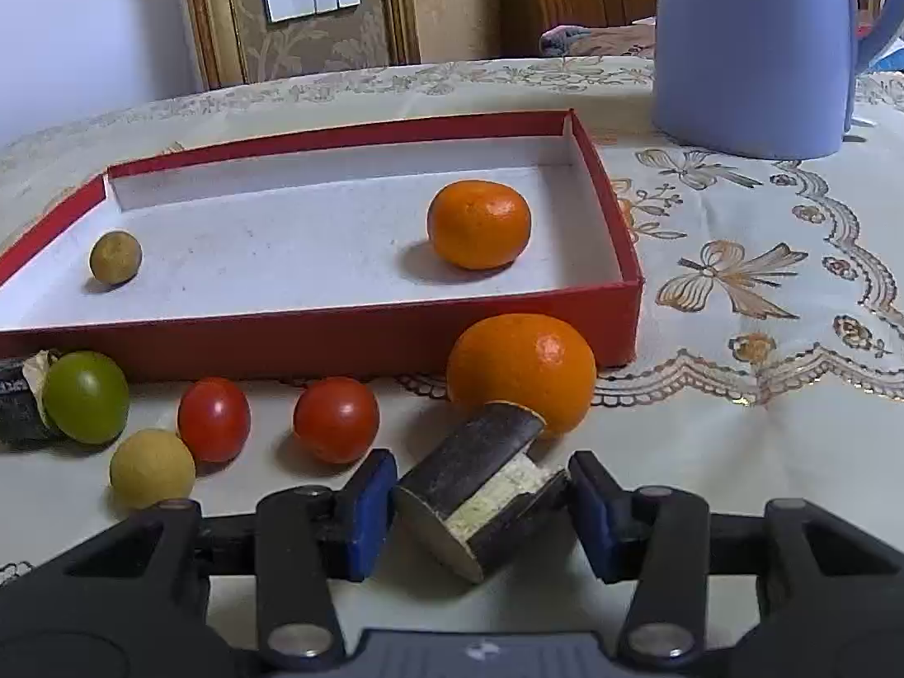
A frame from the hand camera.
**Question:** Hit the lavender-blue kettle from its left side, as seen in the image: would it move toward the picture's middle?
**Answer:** no

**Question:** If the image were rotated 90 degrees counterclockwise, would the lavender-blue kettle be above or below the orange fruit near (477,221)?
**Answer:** above

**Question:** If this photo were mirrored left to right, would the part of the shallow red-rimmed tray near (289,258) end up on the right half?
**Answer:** yes

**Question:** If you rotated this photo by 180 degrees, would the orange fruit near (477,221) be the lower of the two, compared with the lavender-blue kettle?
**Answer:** no

